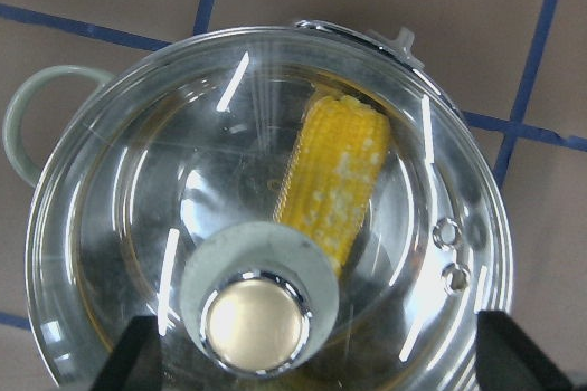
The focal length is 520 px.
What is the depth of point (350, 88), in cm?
27.9
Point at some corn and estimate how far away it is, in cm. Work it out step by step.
Position in the image: (342, 144)
Opposite edges: (288, 166), (371, 195)
Span in the image = sqrt((371 - 288)**2 + (195 - 166)**2) = 88 px
True span ~ 5.1 cm
Depth = focal length * true span / span in the image = 520 * 5.1 / 88 = 30.1 cm
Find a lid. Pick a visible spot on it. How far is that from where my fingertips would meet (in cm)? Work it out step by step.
Where the fingertips would meet: pixel (314, 323), depth ~ 16.0 cm
Lid: pixel (168, 186), depth ~ 33.9 cm
Forward = object depth - fingertip depth = 33.9 - 16.0 = 17.9 cm
Right of the fingertips ~ -8.2 cm
Down from the fingertips ~ -2.5 cm
Total distance = sqrt(forward**2 + right**2 + down**2) = sqrt(17.9**2 + (-8.2)**2 + (-2.5)**2) = 19.8 cm
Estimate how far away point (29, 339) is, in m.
0.414
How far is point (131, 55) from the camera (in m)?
0.384
